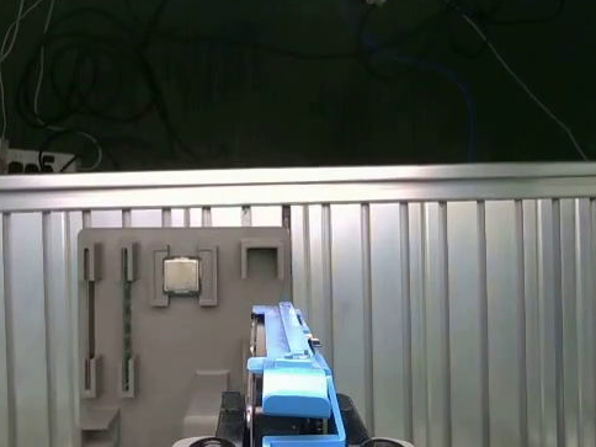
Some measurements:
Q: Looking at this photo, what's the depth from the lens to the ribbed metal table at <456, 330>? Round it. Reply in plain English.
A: Relative to the camera, the ribbed metal table at <456, 330> sits at a depth of 51 cm.
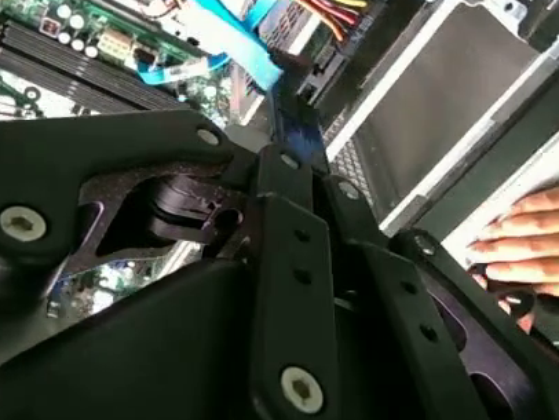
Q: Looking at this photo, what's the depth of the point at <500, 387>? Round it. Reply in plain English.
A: Relative to the camera, the point at <500, 387> sits at a depth of 11 cm.
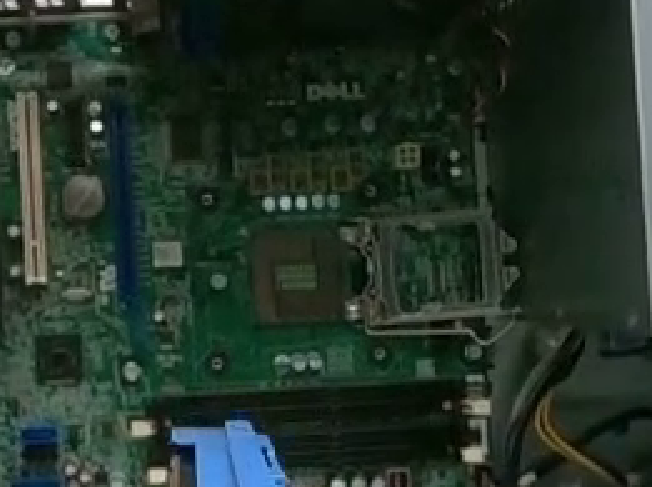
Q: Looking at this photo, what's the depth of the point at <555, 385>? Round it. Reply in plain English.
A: Relative to the camera, the point at <555, 385> sits at a depth of 48 cm.
